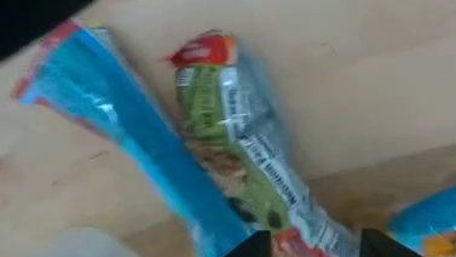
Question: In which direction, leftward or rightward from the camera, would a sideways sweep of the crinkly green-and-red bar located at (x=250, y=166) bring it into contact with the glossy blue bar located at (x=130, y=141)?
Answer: leftward

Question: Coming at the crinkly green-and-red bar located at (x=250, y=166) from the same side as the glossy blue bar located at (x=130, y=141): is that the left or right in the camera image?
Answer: left

